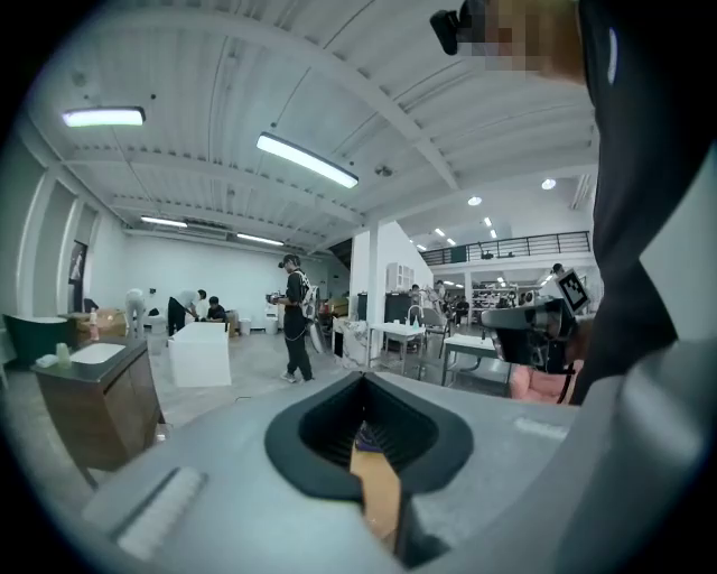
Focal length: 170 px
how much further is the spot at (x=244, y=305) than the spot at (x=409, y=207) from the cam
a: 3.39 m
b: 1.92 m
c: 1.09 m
b

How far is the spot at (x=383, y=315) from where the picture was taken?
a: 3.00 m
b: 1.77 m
a

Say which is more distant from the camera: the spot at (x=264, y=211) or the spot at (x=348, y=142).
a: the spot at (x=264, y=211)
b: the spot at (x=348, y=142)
a

